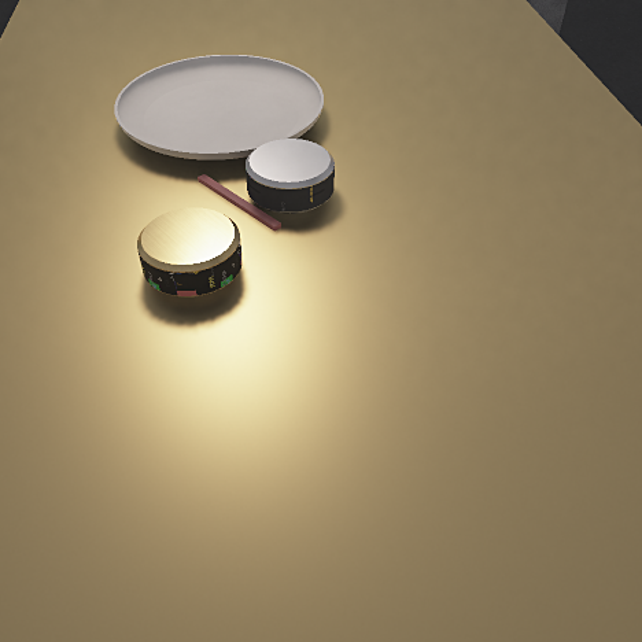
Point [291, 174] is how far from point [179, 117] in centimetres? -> 21.4
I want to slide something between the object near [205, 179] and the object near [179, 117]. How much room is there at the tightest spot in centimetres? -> 1.5
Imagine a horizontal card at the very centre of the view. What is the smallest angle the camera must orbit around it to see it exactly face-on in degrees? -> 45
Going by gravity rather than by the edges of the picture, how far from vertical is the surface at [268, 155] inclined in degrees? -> 90
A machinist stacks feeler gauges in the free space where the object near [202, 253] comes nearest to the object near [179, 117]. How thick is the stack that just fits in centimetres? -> 10.4
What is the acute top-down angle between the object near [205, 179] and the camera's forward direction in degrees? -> 45
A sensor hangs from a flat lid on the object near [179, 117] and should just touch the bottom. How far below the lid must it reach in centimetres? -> 1.9
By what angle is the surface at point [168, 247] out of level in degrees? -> 0
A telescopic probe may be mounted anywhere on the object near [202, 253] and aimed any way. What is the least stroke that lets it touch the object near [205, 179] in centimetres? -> 4.2
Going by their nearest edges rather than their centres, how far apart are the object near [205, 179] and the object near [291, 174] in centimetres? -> 0.4
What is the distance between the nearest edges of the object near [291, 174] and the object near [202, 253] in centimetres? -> 5.7
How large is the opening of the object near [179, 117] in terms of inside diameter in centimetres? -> 22.4
